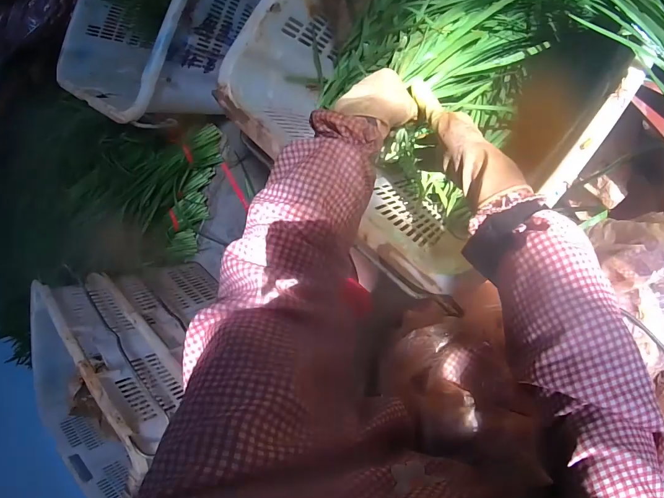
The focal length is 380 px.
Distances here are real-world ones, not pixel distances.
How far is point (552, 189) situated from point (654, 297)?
0.533 ft

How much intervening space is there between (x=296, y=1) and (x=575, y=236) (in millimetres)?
495

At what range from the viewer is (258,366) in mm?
240

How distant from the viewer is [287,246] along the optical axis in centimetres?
31.6

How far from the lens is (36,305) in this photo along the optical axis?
61.3 centimetres

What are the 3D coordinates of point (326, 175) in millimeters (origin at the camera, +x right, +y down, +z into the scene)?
(-5, -66, 335)

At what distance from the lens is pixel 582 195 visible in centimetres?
49.5

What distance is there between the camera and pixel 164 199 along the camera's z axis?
842mm

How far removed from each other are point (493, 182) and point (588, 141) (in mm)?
132

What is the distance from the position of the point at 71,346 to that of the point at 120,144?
0.508m

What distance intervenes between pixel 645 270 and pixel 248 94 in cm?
57.5

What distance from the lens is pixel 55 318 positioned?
1.856 ft

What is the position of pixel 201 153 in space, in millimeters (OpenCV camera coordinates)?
(-335, -241, 916)

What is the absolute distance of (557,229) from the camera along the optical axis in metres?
0.262

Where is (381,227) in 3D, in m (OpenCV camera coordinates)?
(0.060, -0.026, 0.462)

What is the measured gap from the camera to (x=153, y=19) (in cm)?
52.6

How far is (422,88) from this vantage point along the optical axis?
0.397 metres

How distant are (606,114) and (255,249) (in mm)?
391
